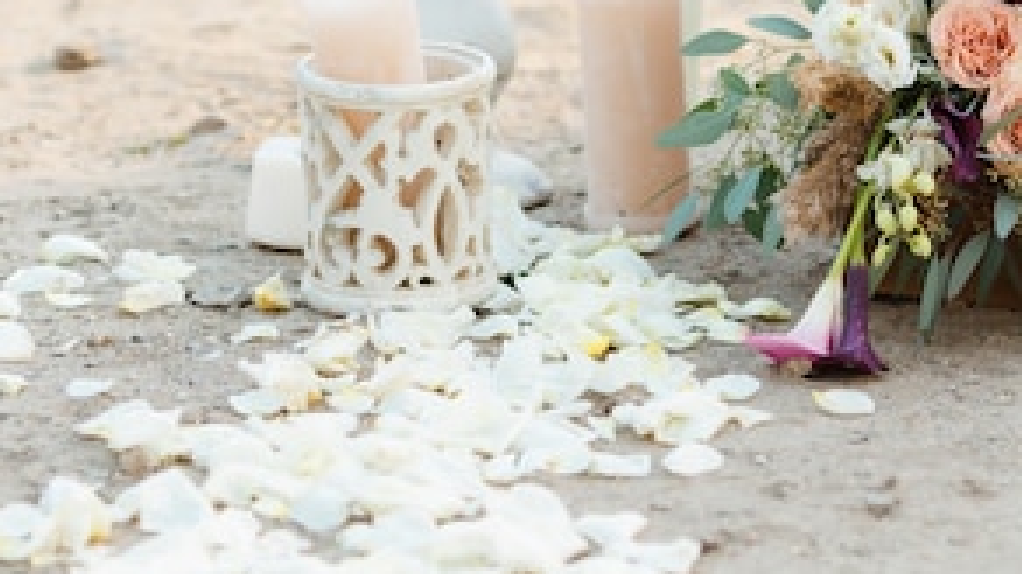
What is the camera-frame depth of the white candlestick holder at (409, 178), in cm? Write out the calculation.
Opposite edges: (425, 46), (425, 307)
Physical size across the line of sight ~ 26.4 cm
Apparent size = 307 - 46 = 261 px
Focal length ~ 2730 px
Depth = focal length * physical size / apparent size = 2730 * 26.4 / 261 = 276.1 cm
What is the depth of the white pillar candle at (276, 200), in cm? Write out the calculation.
Opposite edges: (276, 135), (276, 251)
Physical size across the line of sight ~ 12.6 cm
Apparent size = 251 - 135 = 116 px
Depth = focal length * physical size / apparent size = 2730 * 12.6 / 116 = 296.5 cm
